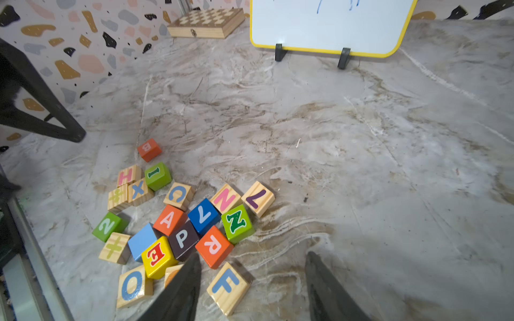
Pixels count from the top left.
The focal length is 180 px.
Input: How wide is the green block at (238, 226) from the gripper's point of view (centimeters)?
Output: 2.9 cm
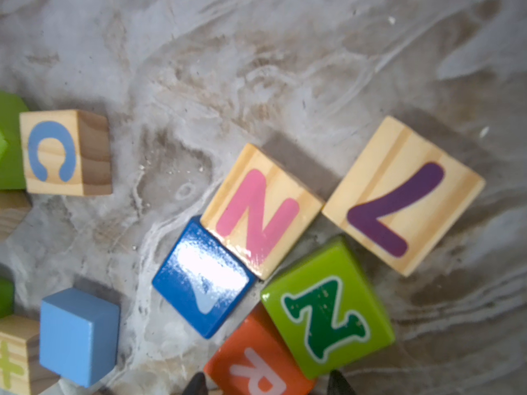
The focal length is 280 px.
Input: How wide is the plain light blue block at (80, 320) from the gripper's point of view (centimeters)?
Output: 3.2 cm
